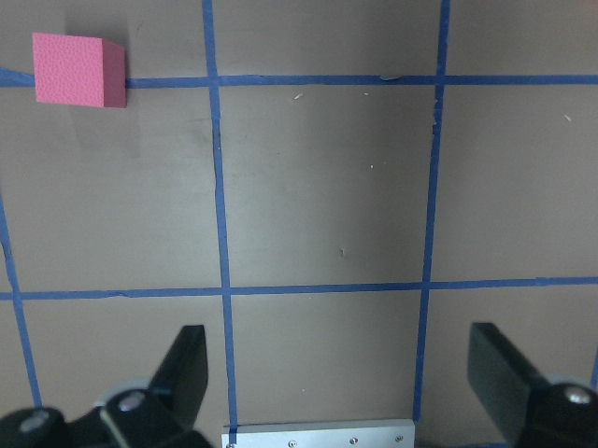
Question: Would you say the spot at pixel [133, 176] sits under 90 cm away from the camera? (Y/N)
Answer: Y

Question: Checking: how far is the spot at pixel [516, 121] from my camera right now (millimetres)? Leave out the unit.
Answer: 473

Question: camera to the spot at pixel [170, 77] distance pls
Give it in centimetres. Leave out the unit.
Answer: 44.1

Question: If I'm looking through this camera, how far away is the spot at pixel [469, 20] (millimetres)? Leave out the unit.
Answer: 448

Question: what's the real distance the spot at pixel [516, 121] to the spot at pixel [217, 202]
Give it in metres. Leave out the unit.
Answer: 0.338

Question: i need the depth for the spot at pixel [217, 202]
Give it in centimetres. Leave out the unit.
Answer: 47.4

